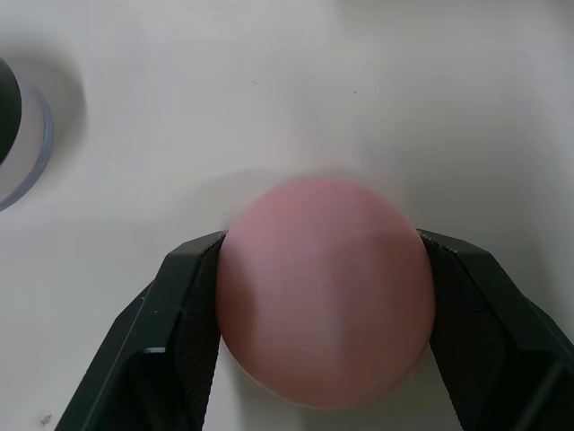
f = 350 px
Let's figure out how wide the round pink makeup sponge located at [326, 296] is.
A: 3.7 in
B: 11.9 in
C: 6.6 in
D: 2.0 in

D

Please report the distance between the lens and the round pink makeup sponge located at [326, 296].
A: 5.2 in
B: 1.9 in
C: 8.6 in
D: 3.2 in

D

